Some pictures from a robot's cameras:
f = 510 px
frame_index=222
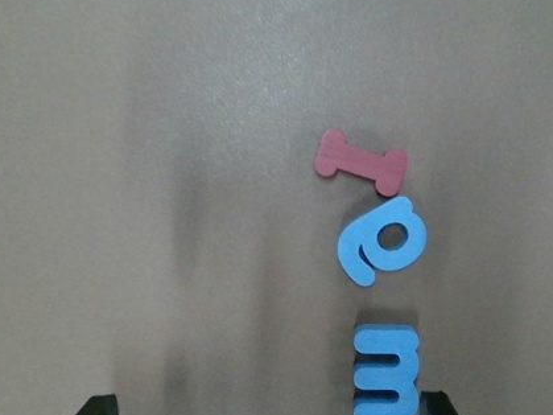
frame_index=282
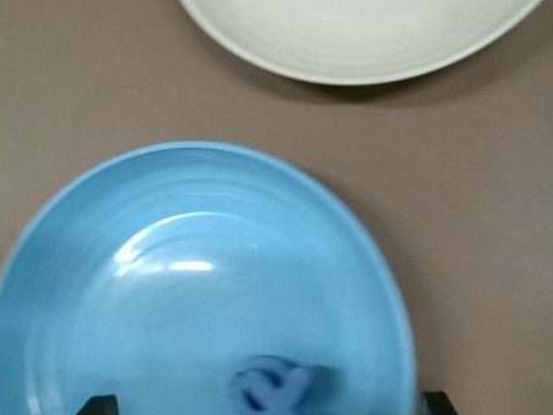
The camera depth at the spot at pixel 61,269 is 251mm.
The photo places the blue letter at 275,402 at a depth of 221mm.
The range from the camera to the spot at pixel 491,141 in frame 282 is 226mm.
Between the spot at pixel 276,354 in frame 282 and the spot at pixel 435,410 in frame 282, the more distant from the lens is the spot at pixel 276,354 in frame 282.
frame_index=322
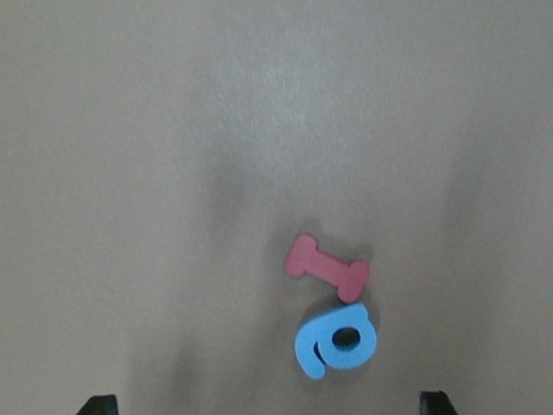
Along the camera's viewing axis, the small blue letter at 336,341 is 209mm out.
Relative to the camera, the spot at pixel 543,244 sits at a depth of 201mm.
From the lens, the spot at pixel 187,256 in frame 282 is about 250mm away.
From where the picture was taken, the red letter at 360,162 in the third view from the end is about 183mm away.
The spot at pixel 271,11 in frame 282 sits 250mm from the camera.
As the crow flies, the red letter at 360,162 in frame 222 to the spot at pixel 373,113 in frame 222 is 20mm.
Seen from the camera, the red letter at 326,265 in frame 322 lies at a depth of 201mm.
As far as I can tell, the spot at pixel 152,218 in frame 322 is 213mm from the camera.
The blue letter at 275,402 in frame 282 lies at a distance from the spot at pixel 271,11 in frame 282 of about 183mm.
